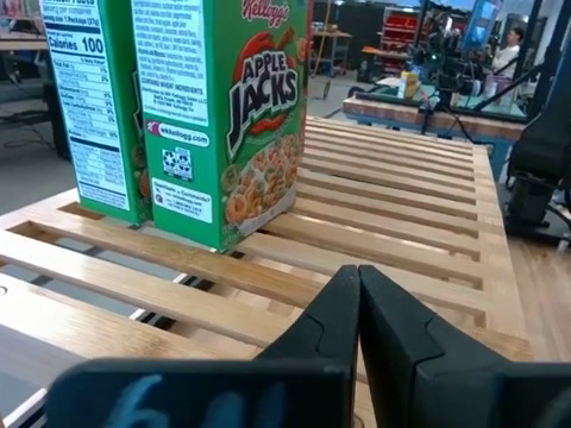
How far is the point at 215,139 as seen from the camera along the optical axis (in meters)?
0.162

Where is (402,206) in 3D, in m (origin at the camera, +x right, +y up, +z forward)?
(0.076, 0.005, 0.244)

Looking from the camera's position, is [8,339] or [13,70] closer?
[8,339]

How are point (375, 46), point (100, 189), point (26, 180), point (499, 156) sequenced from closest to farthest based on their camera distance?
point (100, 189) → point (499, 156) → point (26, 180) → point (375, 46)

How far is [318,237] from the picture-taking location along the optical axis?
0.664ft

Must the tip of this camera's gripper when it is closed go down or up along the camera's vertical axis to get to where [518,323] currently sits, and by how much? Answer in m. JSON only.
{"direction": "down", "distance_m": 0.025}

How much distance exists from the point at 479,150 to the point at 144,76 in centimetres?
34.8

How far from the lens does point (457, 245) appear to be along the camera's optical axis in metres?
0.203

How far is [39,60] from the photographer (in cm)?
337.4

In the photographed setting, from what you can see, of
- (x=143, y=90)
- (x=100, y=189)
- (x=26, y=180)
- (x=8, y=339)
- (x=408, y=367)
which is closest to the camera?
(x=408, y=367)

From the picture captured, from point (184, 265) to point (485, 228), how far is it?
17.4 cm

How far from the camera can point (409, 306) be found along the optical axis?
7.6 cm

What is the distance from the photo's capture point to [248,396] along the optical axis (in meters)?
0.036

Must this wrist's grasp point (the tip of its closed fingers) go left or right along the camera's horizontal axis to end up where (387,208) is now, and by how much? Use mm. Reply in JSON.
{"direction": "right", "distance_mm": 43}

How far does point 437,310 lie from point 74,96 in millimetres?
189

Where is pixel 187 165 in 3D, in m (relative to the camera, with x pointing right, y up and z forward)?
(-0.042, 0.021, 0.174)

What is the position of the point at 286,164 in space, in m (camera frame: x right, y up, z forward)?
(0.001, 0.028, 0.217)

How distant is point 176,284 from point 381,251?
0.098 meters

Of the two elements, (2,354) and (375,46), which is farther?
(375,46)

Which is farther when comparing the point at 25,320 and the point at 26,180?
the point at 26,180

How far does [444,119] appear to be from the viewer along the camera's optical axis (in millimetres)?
1447

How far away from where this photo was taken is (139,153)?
0.191 m

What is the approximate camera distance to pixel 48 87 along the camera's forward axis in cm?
300.6

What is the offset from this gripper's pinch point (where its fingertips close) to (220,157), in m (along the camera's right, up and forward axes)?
(-0.049, 0.044, 0.059)

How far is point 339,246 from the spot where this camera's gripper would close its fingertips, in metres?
0.091

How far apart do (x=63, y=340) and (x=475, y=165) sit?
1.099 feet

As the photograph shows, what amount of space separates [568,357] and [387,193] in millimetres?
271
